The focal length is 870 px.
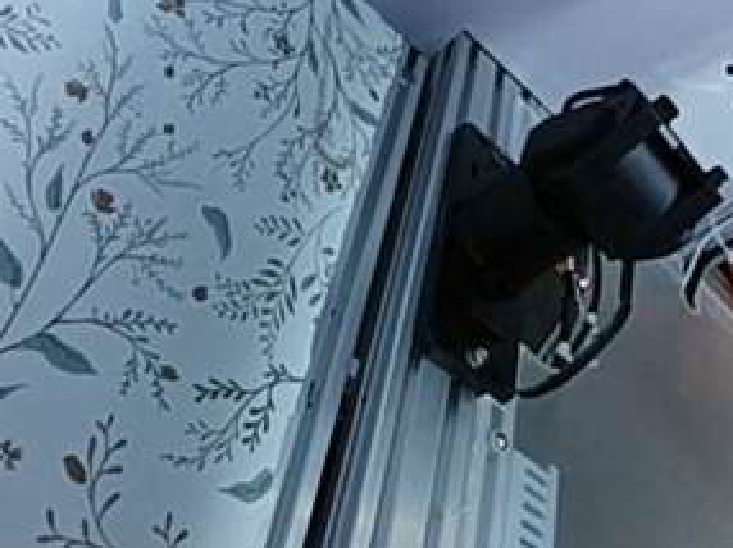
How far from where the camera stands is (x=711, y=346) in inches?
28.16

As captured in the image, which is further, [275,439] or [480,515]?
[480,515]

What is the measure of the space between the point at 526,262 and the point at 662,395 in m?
0.197

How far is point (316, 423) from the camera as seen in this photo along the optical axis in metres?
0.381

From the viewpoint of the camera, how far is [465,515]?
0.414 m

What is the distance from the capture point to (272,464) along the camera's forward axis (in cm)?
35.5

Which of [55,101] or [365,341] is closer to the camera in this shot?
[55,101]

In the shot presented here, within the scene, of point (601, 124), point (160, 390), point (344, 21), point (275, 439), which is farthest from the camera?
point (344, 21)

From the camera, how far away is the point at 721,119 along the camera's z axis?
397 millimetres

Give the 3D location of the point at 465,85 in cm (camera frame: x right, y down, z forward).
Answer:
(7.1, -13.6, 62.0)

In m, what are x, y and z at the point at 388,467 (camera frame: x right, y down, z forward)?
(0.010, 0.089, 0.397)

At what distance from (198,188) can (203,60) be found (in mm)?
83

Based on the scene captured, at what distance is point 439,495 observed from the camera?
1.344 feet

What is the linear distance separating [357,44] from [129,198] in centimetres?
23.6

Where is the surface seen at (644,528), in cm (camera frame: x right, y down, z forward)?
(17.3, 16.2, 51.6)

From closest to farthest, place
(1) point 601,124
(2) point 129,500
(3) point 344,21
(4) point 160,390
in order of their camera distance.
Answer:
(2) point 129,500
(4) point 160,390
(1) point 601,124
(3) point 344,21

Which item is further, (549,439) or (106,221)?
(549,439)

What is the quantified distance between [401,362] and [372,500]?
0.081 m

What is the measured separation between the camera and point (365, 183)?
0.485 meters

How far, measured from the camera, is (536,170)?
17.76 inches

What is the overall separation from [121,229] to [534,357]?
262 millimetres

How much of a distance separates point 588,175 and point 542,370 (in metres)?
0.141

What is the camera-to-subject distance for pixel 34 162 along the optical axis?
34.0cm
